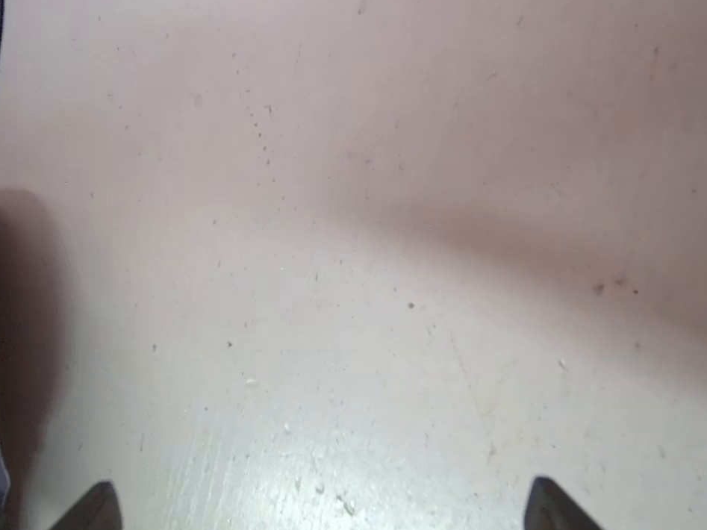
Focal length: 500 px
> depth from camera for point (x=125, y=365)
0.206 meters
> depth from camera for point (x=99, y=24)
0.208 meters
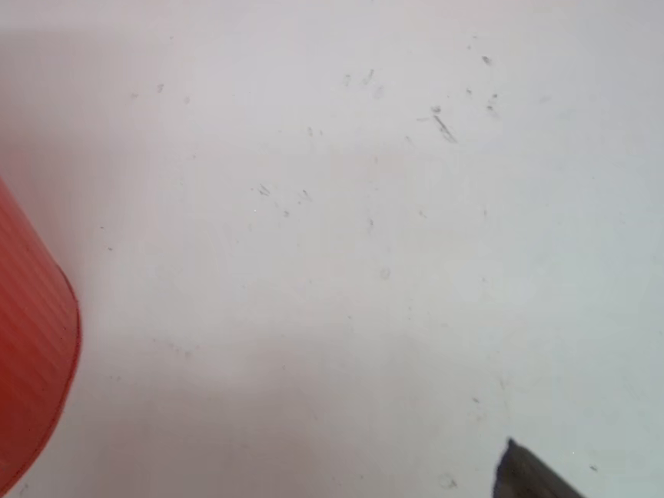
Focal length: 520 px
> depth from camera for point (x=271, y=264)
0.199 meters
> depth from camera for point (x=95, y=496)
0.153 meters
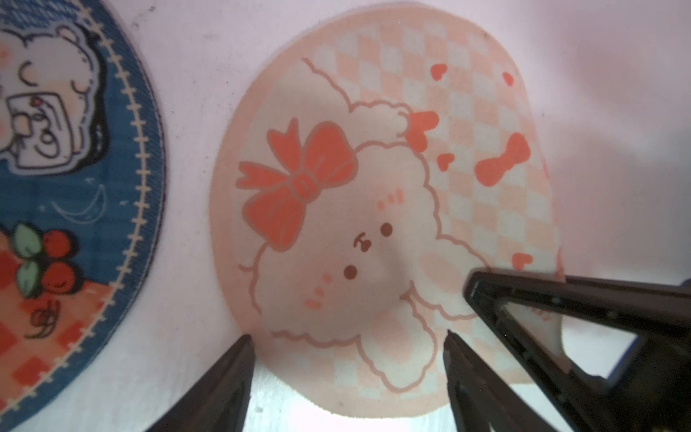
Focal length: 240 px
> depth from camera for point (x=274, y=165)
0.102 meters
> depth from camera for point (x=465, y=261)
0.122 meters
